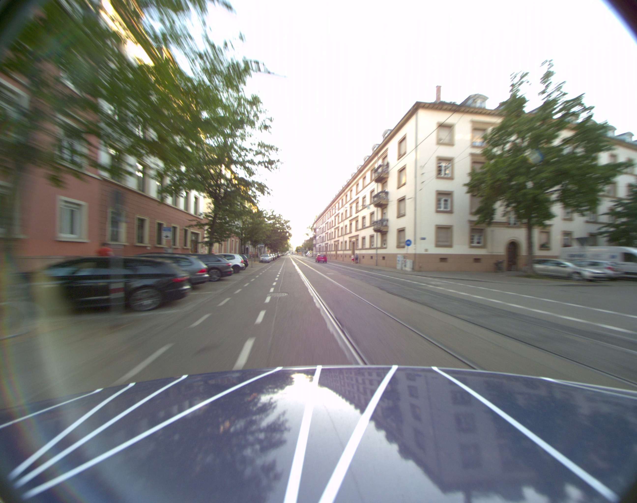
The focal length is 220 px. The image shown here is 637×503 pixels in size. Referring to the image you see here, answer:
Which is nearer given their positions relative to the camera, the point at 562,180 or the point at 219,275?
the point at 219,275

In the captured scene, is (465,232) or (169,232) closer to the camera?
(169,232)

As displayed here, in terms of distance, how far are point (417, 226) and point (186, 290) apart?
62.0 ft

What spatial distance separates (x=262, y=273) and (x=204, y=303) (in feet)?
34.0

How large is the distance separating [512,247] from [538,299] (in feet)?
55.1

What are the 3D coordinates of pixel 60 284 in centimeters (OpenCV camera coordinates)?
(-595, 70, 514)

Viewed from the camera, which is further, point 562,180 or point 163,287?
point 562,180

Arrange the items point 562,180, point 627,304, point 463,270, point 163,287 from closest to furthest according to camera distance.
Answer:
1. point 163,287
2. point 627,304
3. point 562,180
4. point 463,270

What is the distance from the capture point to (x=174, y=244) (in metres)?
19.4

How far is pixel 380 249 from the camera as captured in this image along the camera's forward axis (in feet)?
93.4

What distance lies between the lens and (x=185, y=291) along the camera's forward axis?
270 inches

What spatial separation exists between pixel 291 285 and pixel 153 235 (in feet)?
38.7

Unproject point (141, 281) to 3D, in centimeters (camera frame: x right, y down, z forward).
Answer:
(-476, 74, 598)

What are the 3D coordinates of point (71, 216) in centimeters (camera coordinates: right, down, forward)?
(-1156, -174, 1043)

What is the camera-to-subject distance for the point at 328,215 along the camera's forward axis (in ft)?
221

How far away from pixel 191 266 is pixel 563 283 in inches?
816

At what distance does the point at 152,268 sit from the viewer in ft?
20.6

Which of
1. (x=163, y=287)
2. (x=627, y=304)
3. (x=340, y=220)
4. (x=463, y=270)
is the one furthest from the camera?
(x=340, y=220)

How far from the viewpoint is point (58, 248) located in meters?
9.48

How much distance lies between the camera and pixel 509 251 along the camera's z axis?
860 inches

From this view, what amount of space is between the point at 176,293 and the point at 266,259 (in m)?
29.5

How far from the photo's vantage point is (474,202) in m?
21.2

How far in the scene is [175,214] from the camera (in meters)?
19.0
